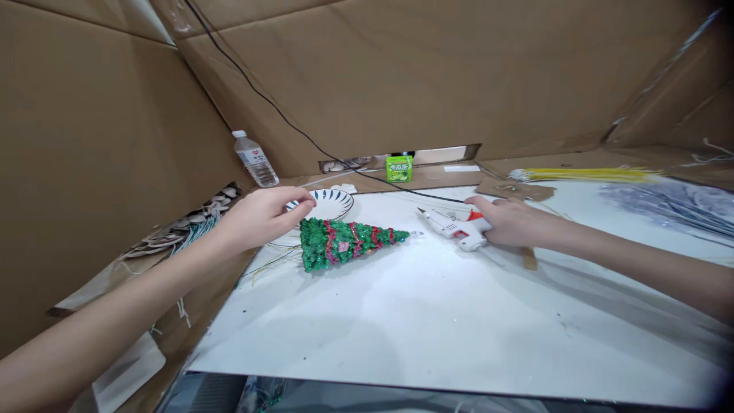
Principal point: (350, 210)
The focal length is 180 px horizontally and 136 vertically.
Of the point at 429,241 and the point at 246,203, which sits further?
the point at 429,241

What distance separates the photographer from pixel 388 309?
20.9 centimetres

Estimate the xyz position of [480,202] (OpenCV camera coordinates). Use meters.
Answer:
(0.198, -0.016, 0.275)

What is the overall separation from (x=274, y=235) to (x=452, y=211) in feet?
1.084

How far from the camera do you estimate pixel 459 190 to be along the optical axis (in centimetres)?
43.3

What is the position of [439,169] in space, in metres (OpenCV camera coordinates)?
(0.264, -0.159, 0.536)

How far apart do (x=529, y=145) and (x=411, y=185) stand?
367mm

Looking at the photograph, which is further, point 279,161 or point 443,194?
point 279,161

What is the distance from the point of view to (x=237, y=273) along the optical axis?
291 mm

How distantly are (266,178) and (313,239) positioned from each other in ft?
1.565

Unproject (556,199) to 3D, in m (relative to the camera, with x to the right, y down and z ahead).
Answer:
(0.392, -0.027, 0.345)

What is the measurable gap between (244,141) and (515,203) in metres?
0.630

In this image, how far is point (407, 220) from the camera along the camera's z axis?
0.357 meters

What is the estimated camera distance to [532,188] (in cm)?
38.2

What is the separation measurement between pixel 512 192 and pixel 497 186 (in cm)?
3.5

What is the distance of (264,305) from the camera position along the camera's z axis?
23.7 centimetres

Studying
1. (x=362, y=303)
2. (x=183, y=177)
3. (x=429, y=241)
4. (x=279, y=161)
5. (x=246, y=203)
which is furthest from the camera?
(x=279, y=161)

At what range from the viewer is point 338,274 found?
0.266m

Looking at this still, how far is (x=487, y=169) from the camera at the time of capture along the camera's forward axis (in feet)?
1.628

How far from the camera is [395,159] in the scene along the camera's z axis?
1.508 feet

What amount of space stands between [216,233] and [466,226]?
0.330 m

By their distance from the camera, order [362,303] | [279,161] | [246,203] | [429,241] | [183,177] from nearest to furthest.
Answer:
[246,203], [362,303], [429,241], [183,177], [279,161]

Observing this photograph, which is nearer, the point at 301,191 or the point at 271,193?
the point at 271,193
